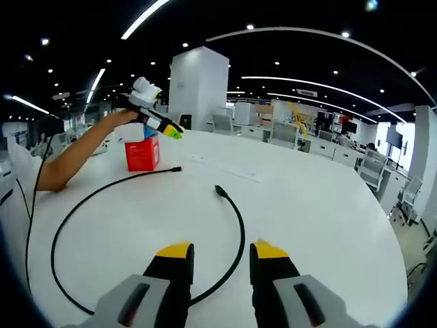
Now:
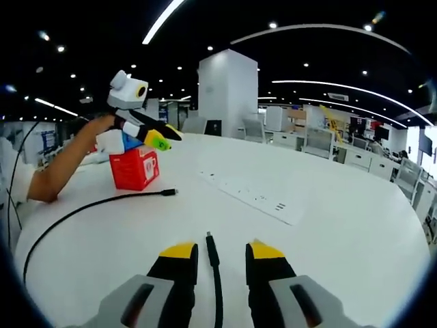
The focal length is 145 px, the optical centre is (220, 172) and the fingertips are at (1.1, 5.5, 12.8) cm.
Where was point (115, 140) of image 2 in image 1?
[135, 131]
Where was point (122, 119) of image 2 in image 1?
[145, 115]
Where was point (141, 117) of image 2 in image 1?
[155, 114]
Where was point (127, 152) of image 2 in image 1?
[145, 140]
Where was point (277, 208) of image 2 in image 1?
[254, 183]
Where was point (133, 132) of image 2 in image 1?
[155, 126]
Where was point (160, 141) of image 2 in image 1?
[175, 132]
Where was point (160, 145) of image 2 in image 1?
[174, 135]
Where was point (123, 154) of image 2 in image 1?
[141, 141]
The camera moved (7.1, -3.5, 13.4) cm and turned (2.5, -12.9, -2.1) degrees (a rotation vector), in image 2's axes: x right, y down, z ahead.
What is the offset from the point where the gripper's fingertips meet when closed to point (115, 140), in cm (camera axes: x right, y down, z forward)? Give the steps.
Match in image 1: (135, 131)
Lens distortion: too large to triangulate
Depth by eye ~ 22.6 cm
Right of the camera ~ -20.7 cm
Down from the camera ~ -6.4 cm
From the fingertips = (right, down, depth) - fingertips = (-20.7, -6.4, 22.6) - (1.1, 5.5, 12.8) = (-21.8, -11.9, 9.8) cm
Is that point where the fingertips would close? no
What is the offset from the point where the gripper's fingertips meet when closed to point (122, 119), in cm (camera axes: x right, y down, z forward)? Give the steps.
Match in image 1: (145, 115)
Lens distortion: too large to triangulate
Depth by eye ~ 20.5 cm
Right of the camera ~ -17.6 cm
Down from the camera ~ -9.6 cm
From the fingertips = (right, down, depth) - fingertips = (-17.6, -9.6, 20.5) - (1.1, 5.5, 12.8) = (-18.7, -15.1, 7.7) cm
Is that point where the fingertips would close? no
